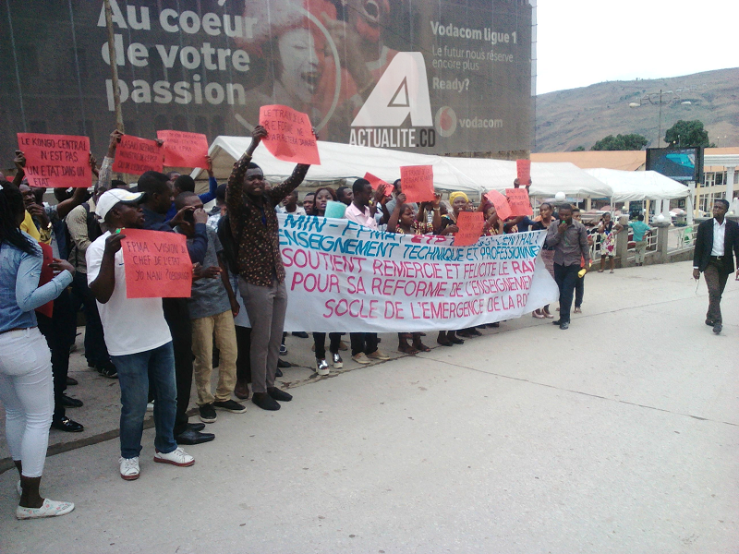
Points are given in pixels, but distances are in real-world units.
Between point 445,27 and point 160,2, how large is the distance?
11.3 metres

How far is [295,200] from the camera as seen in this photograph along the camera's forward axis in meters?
7.08

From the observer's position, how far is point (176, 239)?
3.50 m

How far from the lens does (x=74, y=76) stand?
15945 millimetres

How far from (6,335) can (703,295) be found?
1128 centimetres

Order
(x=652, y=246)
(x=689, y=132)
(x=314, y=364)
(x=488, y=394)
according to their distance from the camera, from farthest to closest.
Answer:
(x=689, y=132) > (x=652, y=246) > (x=314, y=364) > (x=488, y=394)

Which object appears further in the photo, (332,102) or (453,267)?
(332,102)

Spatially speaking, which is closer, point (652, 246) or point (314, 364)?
point (314, 364)

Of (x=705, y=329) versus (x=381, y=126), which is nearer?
(x=705, y=329)

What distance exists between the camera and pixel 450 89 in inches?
938

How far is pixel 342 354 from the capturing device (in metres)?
6.49

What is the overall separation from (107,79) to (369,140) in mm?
9071

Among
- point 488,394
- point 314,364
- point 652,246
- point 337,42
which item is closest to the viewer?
point 488,394

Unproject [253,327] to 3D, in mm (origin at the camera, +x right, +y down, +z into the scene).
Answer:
(-933, 405, 4742)

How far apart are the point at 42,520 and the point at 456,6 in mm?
24259

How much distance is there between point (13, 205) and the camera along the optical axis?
304 cm

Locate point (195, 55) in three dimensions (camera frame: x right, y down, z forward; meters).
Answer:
(-5.19, -6.59, 17.56)

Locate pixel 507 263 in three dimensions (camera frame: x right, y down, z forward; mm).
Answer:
(1778, -172, 7586)

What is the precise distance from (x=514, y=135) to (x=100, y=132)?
17731 mm

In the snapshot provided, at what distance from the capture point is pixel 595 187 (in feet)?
59.2

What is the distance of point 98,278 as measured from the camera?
3.18 m

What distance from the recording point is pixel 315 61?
20.0m

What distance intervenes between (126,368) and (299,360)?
2936 millimetres
